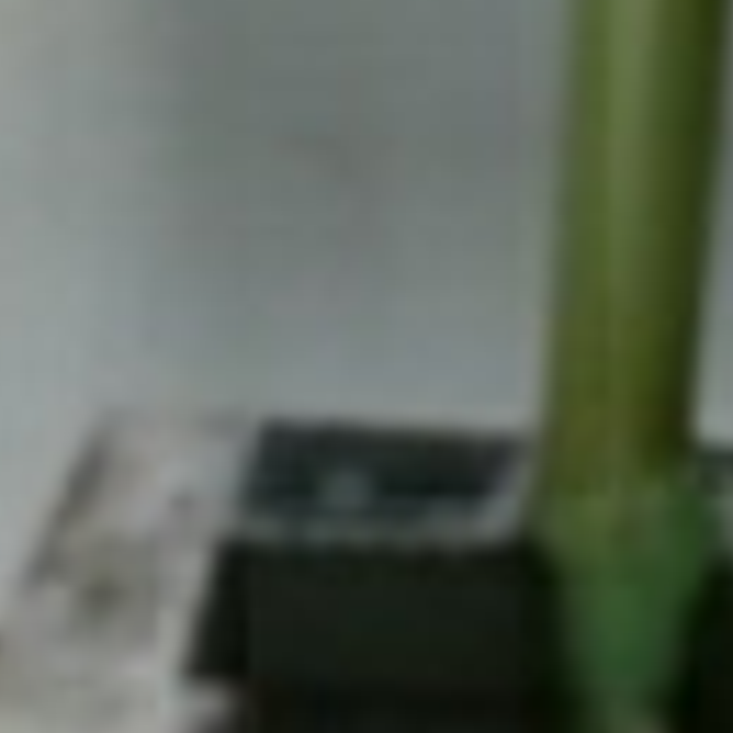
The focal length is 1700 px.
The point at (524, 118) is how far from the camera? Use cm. Roughly 18 cm from the viewpoint.
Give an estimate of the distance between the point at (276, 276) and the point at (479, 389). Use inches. roughly 1 in
